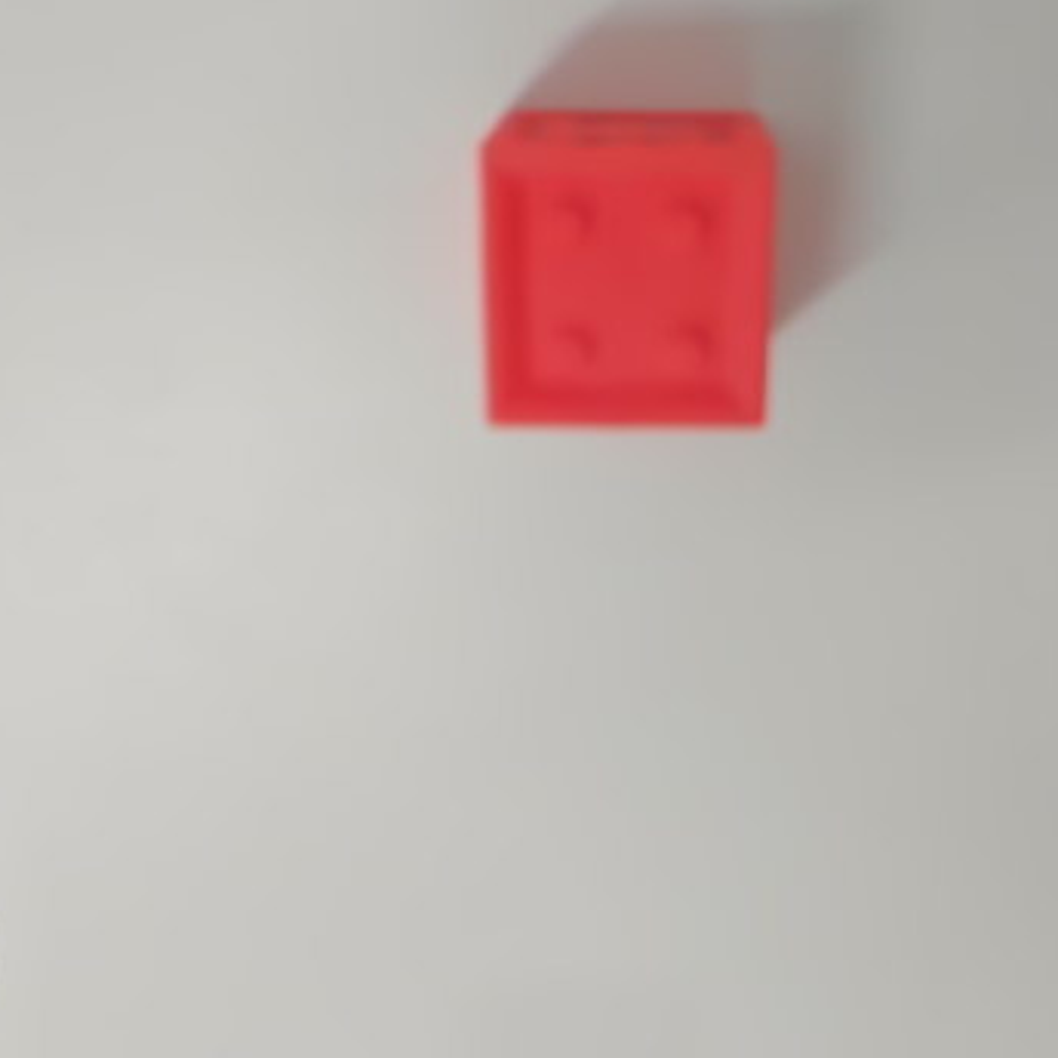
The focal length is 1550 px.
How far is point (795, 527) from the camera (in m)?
0.353
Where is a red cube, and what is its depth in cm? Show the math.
Location: (628, 219)
Edges: (628, 115), (628, 422)
Size in the image = 422 - 115 = 307 px
True size ~ 6.0 cm
Depth = focal length * true size / size in the image = 1550 * 6.0 / 307 = 30.3 cm
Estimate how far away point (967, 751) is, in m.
0.369
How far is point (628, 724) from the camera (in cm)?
36.9
